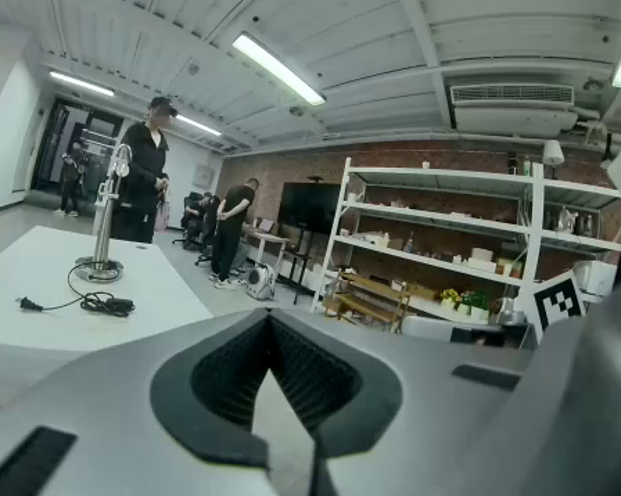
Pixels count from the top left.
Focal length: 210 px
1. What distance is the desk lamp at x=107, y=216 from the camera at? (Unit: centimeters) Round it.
~41 cm.
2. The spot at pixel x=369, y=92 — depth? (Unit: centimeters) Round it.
~226 cm.
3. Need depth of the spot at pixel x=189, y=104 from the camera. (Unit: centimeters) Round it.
~301 cm.
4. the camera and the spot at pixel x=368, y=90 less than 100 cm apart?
No.
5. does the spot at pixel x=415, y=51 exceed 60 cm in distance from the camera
Yes.
